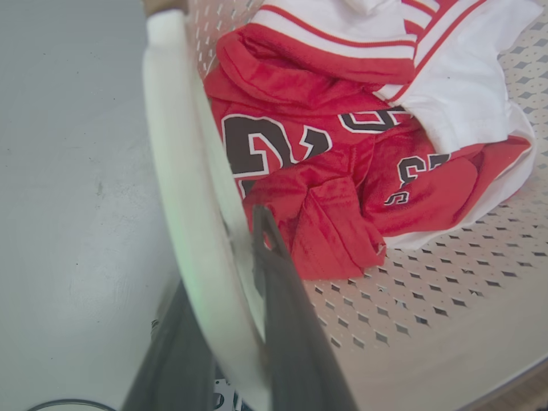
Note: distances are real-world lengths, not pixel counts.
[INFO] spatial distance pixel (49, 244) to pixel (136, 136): 21.5 centimeters
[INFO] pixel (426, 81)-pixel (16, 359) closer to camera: Pixel (426, 81)
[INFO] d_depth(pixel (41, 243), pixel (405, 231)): 13.9 centimeters
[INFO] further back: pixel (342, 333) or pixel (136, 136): Pixel (136, 136)
